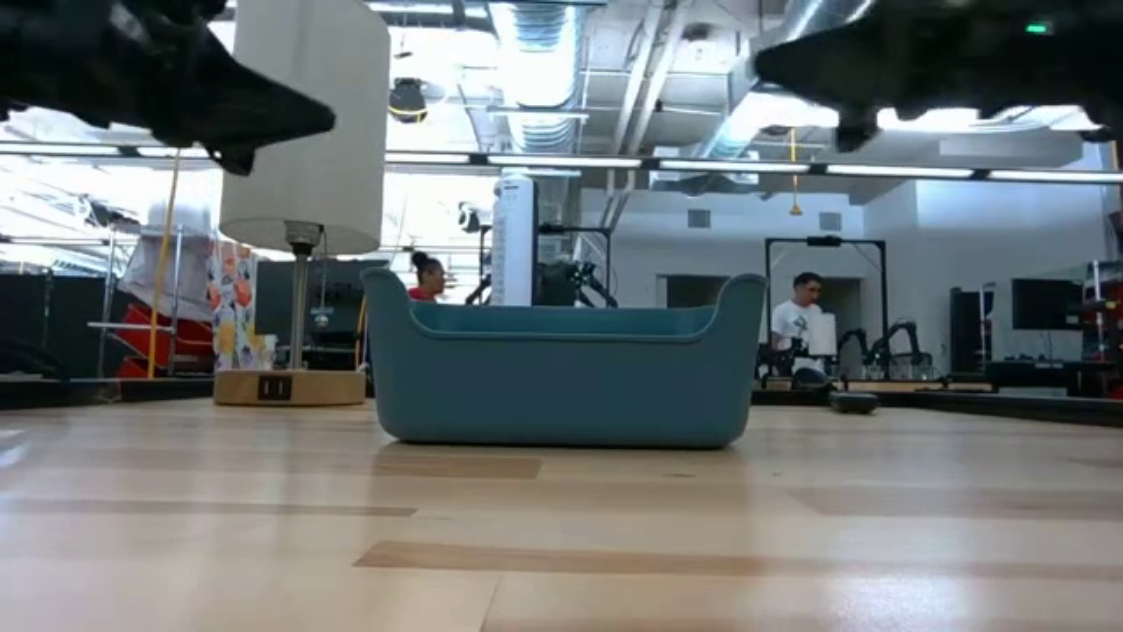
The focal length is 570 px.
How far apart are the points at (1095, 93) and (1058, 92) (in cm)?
2.1
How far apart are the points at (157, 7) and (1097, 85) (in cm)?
52.6
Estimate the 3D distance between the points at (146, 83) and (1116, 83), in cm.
52.2
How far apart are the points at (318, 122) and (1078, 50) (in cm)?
42.4
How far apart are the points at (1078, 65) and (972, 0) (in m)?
0.092
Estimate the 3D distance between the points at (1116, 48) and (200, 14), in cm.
52.6
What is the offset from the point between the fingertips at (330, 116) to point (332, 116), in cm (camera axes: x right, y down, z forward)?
0.0, -0.1, 0.2
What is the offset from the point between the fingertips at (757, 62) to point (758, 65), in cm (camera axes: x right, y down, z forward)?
-0.1, 0.4, -0.5
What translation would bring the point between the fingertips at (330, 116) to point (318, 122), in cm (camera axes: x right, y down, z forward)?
-0.4, 0.6, -0.8
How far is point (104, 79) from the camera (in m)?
0.264
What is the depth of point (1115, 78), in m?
0.306
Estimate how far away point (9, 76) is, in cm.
31.5
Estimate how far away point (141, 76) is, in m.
0.302
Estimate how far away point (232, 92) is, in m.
0.337
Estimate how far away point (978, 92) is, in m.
0.317
